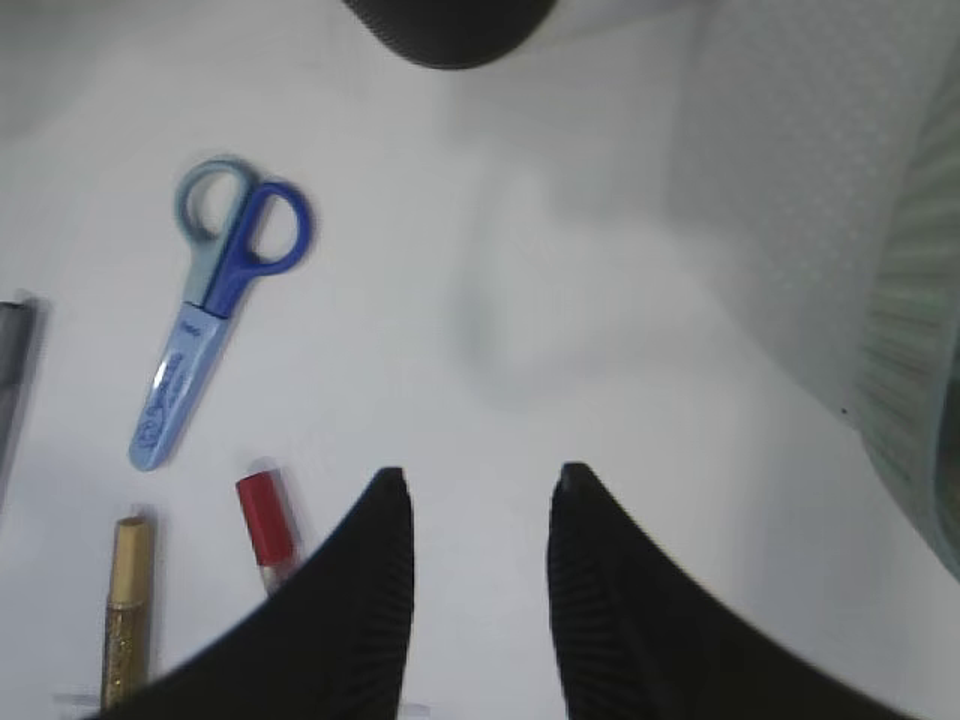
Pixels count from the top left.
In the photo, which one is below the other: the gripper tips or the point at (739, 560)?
The point at (739, 560)
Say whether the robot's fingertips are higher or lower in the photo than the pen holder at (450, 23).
Lower
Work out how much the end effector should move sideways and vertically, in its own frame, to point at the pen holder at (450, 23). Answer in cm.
Left: 0.5 cm / up: 6.6 cm
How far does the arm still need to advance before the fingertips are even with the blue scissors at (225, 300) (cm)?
16.3 cm
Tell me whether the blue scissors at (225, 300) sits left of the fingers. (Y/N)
Y
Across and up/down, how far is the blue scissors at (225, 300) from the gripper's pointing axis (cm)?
Left: 9.2 cm / down: 3.2 cm
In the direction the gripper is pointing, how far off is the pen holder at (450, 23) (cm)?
14.6 cm
